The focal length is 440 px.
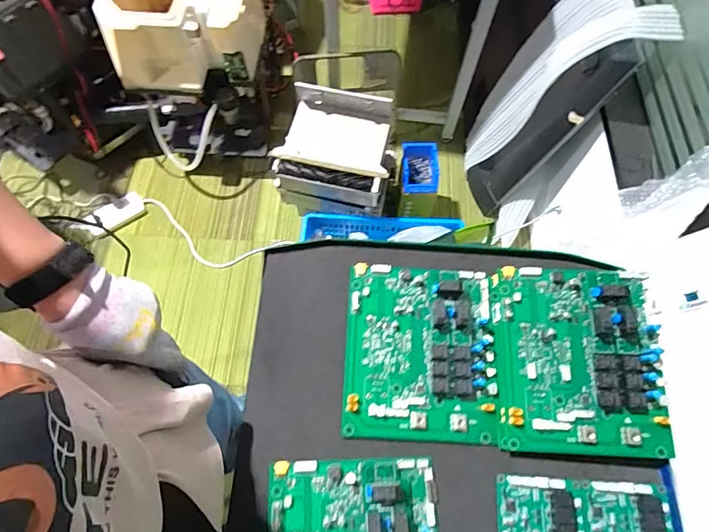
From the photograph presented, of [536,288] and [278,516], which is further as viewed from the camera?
[536,288]

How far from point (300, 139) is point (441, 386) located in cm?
89.3

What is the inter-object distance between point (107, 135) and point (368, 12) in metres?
1.236

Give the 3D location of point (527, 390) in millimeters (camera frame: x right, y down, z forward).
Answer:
(192, 138, 485)

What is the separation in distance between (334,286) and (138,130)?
1.396 m

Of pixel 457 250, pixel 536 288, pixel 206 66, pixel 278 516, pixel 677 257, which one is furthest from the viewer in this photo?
pixel 206 66

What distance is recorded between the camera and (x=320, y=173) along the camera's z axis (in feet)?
3.879

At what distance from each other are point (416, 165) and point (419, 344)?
95.7cm

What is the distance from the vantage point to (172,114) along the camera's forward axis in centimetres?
157.6

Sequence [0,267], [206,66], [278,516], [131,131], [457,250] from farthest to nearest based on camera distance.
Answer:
[131,131], [206,66], [457,250], [278,516], [0,267]

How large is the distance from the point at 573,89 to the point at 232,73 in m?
0.928

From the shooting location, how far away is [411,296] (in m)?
0.541

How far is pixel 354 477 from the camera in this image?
0.459 meters

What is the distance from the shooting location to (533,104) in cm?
123.9

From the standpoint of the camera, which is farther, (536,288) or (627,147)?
(627,147)

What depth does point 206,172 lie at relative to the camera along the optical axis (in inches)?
63.07

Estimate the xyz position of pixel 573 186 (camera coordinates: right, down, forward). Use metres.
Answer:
(0.637, -0.231, 1.274)

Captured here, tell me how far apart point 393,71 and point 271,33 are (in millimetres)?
412

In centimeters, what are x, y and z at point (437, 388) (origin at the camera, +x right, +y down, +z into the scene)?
(9.3, 13.7, 49.1)

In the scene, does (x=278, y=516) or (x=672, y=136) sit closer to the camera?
(x=278, y=516)

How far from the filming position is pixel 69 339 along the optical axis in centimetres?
38.7

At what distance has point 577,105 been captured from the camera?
1.129 metres

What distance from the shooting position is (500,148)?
140.6 centimetres
